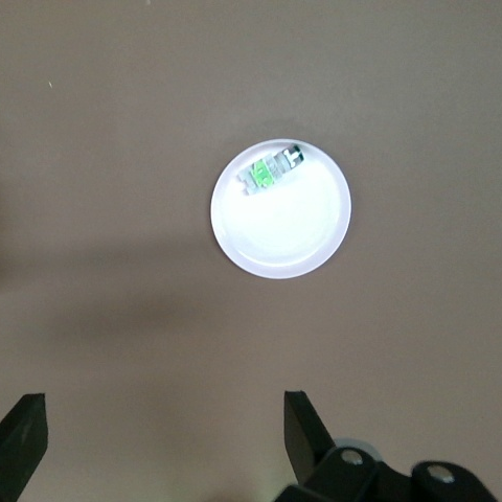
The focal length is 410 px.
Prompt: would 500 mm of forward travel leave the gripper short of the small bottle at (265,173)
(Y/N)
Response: N

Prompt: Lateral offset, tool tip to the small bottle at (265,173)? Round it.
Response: 11 cm to the right

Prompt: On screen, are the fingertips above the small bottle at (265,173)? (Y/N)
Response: N

